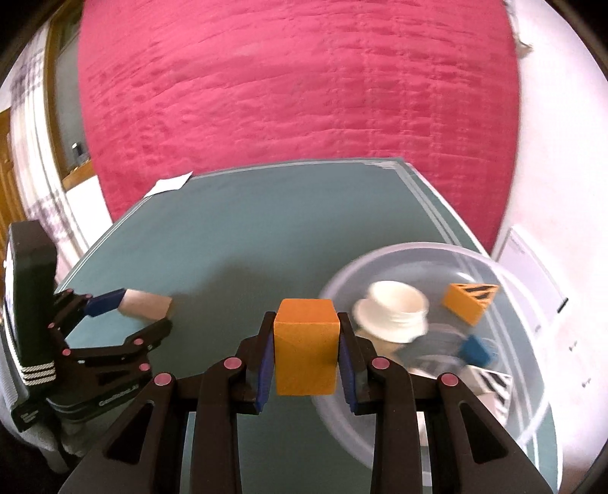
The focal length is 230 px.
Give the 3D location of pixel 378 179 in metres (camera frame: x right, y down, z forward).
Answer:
(0.159, -0.167, 0.467)

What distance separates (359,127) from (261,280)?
550 millimetres

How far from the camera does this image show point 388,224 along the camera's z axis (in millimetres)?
326

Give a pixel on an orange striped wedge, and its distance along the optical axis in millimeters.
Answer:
(469,301), 171 millimeters

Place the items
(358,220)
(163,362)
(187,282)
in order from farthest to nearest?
(358,220), (187,282), (163,362)

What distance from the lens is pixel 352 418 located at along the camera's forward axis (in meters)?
0.133

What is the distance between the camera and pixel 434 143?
57.2cm

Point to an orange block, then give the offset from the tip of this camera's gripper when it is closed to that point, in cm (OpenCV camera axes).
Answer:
(306, 348), offset (0.0, 0.6, -2.7)

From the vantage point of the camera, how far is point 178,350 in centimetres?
19.2

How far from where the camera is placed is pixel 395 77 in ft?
1.555

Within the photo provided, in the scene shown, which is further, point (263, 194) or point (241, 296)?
point (263, 194)

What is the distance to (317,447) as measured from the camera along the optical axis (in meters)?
0.122

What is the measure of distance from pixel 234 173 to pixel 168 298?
487 millimetres

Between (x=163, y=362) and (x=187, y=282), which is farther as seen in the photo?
(x=187, y=282)

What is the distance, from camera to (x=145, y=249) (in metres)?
0.347

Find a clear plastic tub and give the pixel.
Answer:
[342, 284]

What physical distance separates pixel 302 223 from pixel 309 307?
243mm

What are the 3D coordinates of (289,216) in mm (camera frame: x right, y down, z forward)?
(-24, -64, 371)

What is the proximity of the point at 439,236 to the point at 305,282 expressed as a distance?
20.3 centimetres

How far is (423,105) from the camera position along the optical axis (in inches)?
20.12
